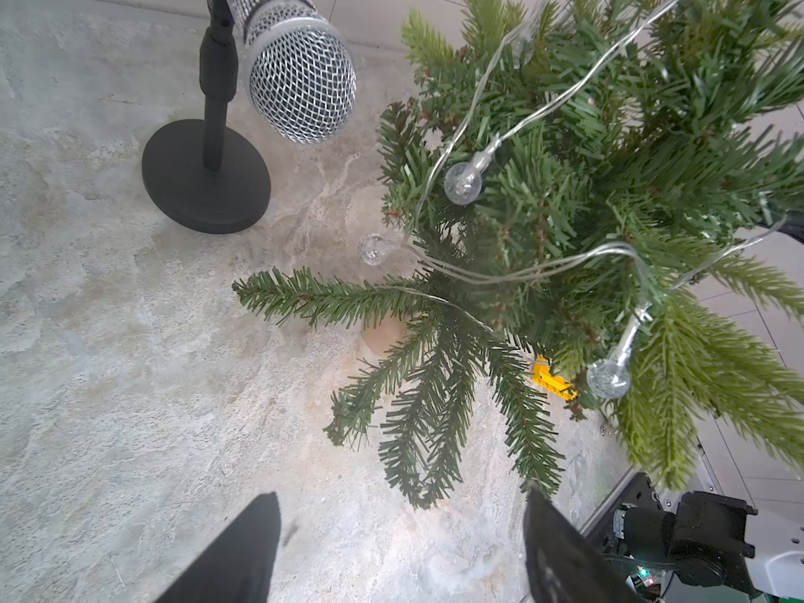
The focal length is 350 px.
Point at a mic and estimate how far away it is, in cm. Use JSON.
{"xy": [297, 58], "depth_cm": 14.9}
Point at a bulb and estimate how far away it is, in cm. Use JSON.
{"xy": [607, 377], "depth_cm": 16.1}
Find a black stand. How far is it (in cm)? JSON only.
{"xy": [205, 185], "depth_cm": 33.8}
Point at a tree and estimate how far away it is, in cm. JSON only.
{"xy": [645, 165], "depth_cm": 15.7}
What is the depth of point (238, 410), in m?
0.310
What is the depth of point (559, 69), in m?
0.158
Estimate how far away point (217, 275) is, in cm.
33.4
